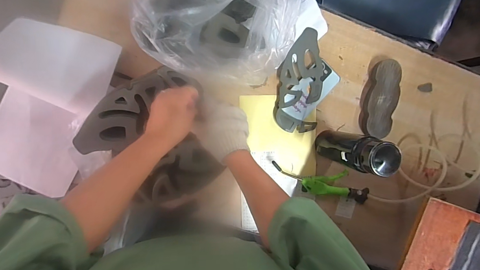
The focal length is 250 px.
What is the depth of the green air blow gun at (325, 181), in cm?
63.7
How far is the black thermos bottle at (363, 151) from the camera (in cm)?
54.5
